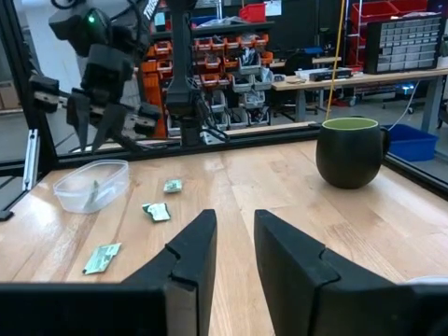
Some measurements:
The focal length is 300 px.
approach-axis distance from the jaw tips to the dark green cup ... 0.35 meters.
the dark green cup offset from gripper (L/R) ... Right by 0.22 meters.
